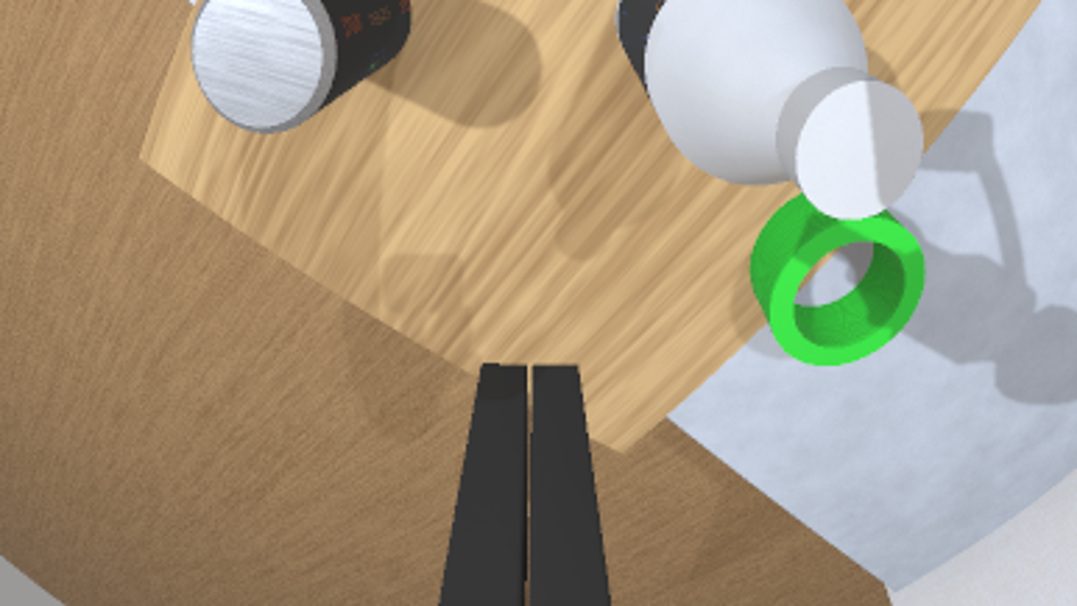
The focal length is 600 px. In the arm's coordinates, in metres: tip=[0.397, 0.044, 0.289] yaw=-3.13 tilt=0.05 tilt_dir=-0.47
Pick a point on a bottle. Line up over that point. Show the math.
Bottle: at (749, 74)
Spot straight below the gripper: (558, 87)
Error right in the image ≈ 0.049 m
Error up in the image ≈ 0.048 m
Image right, in the arm's axes = (cos(yaw), sin(yaw)) = (cos(-3.13), sin(-3.13)) = (-1.000, -0.012)
Image up, in the arm's axes = (-sin(yaw), cos(yaw)) = (0.012, -1.000)
Move = error right · image right + error up · image up = 0.049 · (-1.000, -0.012) + 0.048 · (0.012, -1.000) = (-0.048, -0.049) m
Goal = tip + move = (0.397, 0.044) + (-0.048, -0.049) = (0.349, -0.005) m
Distance to move = √((-0.048)² + (-0.049)²) = 0.069 m
Lined up before moving (within 0.02 m)? 0.069 ≥ 0.02, so no
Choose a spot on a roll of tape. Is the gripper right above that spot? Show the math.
Roll of tape: at (857, 308)
Spot straight below the gripper: (558, 87)
Error right in the image ≈ 0.203 m
Error up in the image ≈ -0.132 m
Image right, in the arm's axes = (cos(yaw), sin(yaw)) = (cos(-3.13), sin(-3.13)) = (-1.000, -0.012)
Image up, in the arm's axes = (-sin(yaw), cos(yaw)) = (0.012, -1.000)
Move = error right · image right + error up · image up = 0.203 · (-1.000, -0.012) + (-0.132) · (0.012, -1.000) = (-0.205, 0.130) m
Goal = tip + move = (0.397, 0.044) + (-0.205, 0.130) = (0.192, 0.174) m
Distance to move = √((-0.205)² + 0.130²) = 0.243 m
Lined up (within 0.02 m)? 0.243 ≥ 0.02, so no
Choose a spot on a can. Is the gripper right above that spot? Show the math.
Can: at (297, 37)
Spot straight below the gripper: (558, 87)
Error right in the image ≈ -0.093 m
Error up in the image ≈ 0.049 m
Image right, in the arm's axes = (cos(yaw), sin(yaw)) = (cos(-3.13), sin(-3.13)) = (-1.000, -0.012)
Image up, in the arm's axes = (-sin(yaw), cos(yaw)) = (0.012, -1.000)
Move = error right · image right + error up · image up = -0.093 · (-1.000, -0.012) + 0.049 · (0.012, -1.000) = (0.094, -0.048) m
Goal = tip + move = (0.397, 0.044) + (0.094, -0.048) = (0.491, -0.004) m
Distance to move = √(0.094² + (-0.048)²) = 0.106 m
Lined up (within 0.02 m)? 0.106 ≥ 0.02, so no
